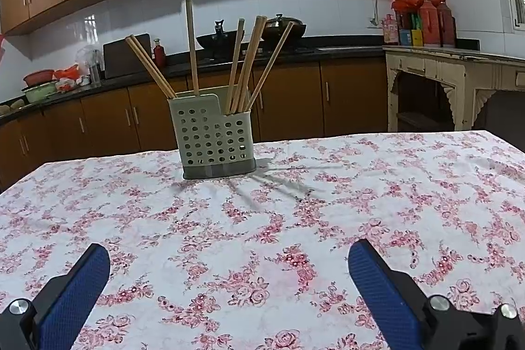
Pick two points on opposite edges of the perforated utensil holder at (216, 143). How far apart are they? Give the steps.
Real size ≈ 12.6 cm
Edge pixels: (176, 138), (251, 127)
Apparent size = √((251 - 176)² + (138 - 127)²) = 76 px
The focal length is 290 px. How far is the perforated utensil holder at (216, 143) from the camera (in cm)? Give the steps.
Distance = focal length · real size / apparent size = 290 · 12.6 / 76 = 48.1 cm
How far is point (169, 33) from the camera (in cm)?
202.6
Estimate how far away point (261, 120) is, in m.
1.642
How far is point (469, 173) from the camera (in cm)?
36.6
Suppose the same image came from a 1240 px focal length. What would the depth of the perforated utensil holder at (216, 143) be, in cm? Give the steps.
Distance = focal length · real size / apparent size = 1240 · 12.6 / 76 = 205.6 cm
